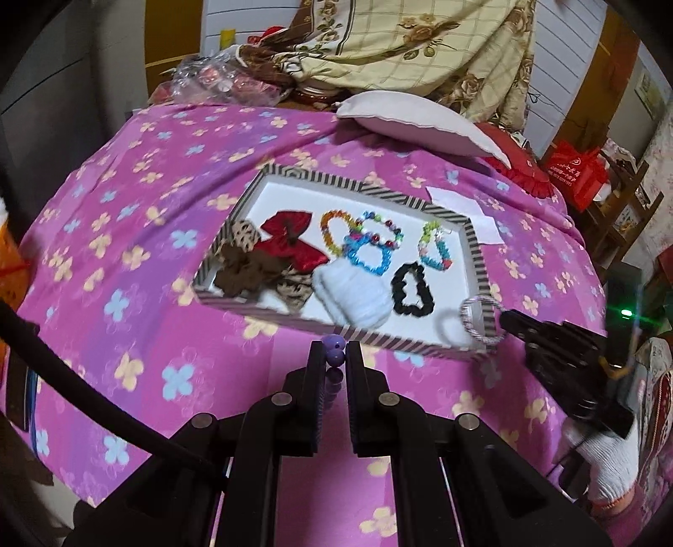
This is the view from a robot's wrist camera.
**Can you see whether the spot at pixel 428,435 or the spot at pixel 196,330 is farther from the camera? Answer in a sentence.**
Of the spot at pixel 428,435 and the spot at pixel 196,330, the more remote from the camera is the spot at pixel 196,330.

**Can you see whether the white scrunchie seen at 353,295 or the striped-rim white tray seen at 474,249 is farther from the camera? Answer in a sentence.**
Of the white scrunchie seen at 353,295 and the striped-rim white tray seen at 474,249, the more remote from the camera is the striped-rim white tray.

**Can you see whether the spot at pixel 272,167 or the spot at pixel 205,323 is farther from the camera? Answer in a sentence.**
Of the spot at pixel 272,167 and the spot at pixel 205,323, the more remote from the camera is the spot at pixel 272,167.

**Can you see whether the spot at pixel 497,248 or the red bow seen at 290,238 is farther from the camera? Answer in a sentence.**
Of the spot at pixel 497,248 and the red bow seen at 290,238, the more remote from the camera is the spot at pixel 497,248.

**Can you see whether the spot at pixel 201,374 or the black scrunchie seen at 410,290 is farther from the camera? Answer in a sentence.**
Of the spot at pixel 201,374 and the black scrunchie seen at 410,290, the more remote from the camera is the black scrunchie seen at 410,290.

